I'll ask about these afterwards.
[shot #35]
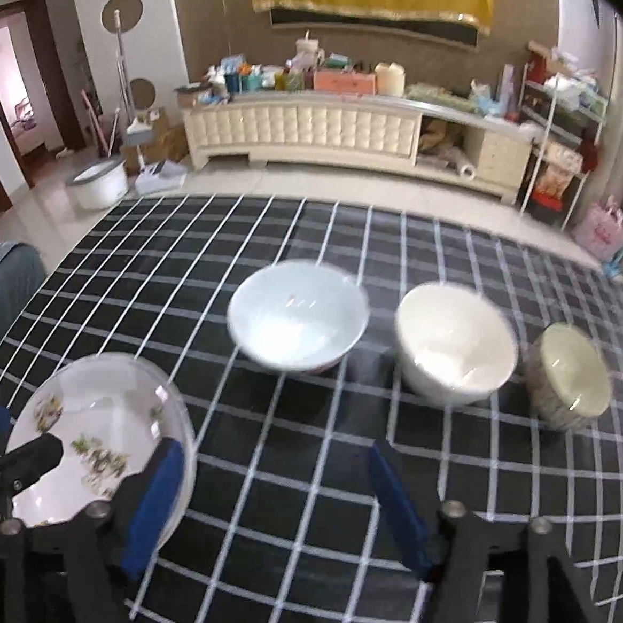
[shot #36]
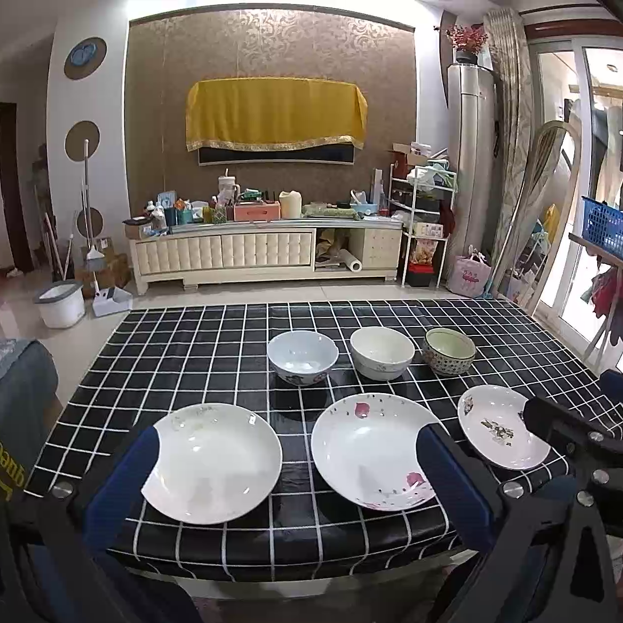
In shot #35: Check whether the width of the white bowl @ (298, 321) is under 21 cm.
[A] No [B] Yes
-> [B] Yes
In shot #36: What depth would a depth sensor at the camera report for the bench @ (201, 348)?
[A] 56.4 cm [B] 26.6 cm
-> [A] 56.4 cm
